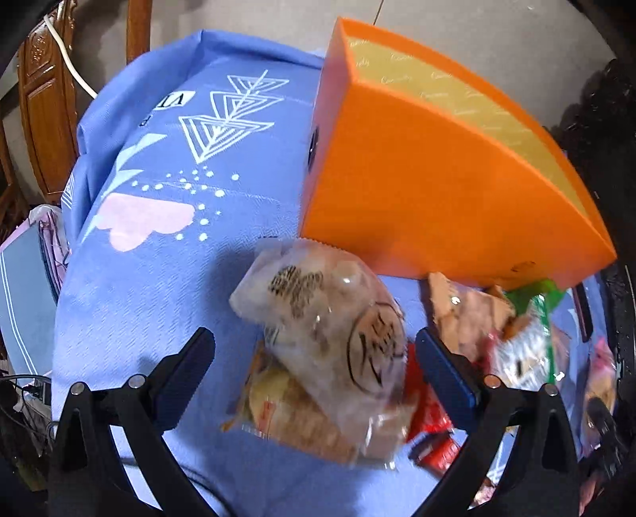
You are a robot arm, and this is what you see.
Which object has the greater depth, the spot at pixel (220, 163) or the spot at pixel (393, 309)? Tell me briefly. The spot at pixel (220, 163), I'd say.
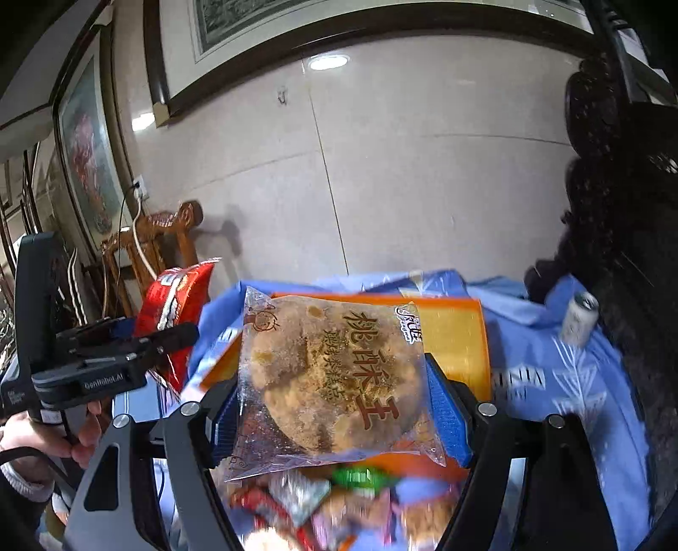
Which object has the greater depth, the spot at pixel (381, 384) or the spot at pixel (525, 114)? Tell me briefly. The spot at pixel (525, 114), I'd say.
